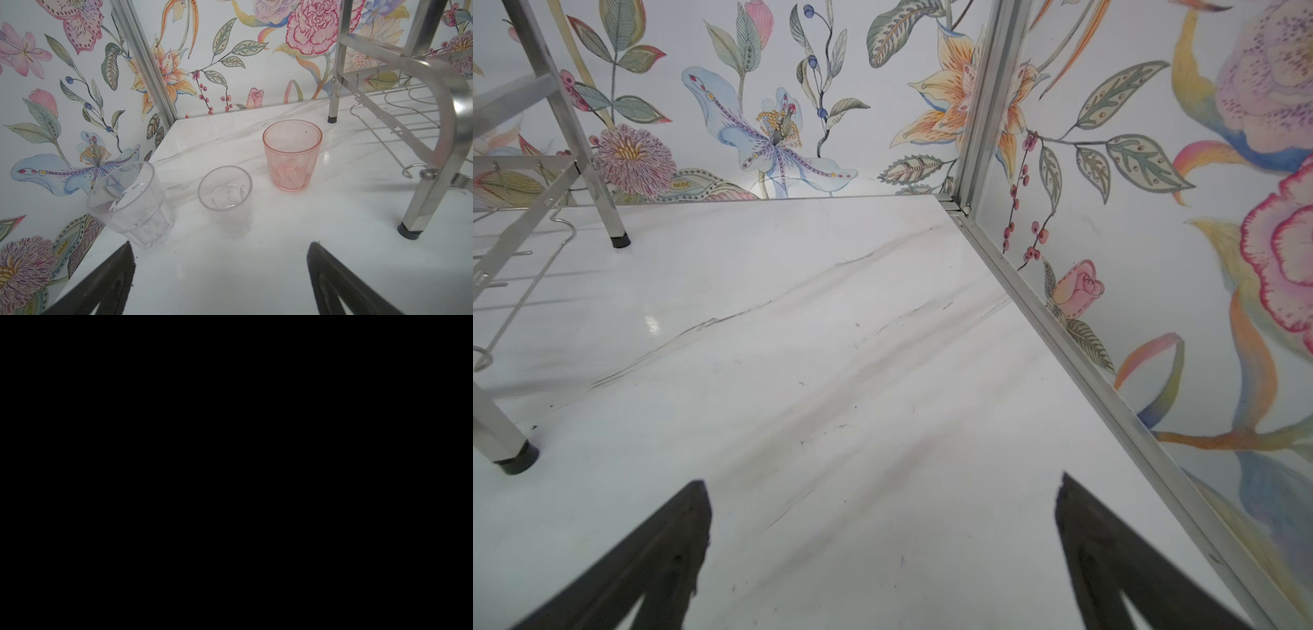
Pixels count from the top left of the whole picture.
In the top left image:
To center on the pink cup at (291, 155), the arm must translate right.
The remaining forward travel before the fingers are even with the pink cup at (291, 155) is one hundred twenty-seven millimetres.
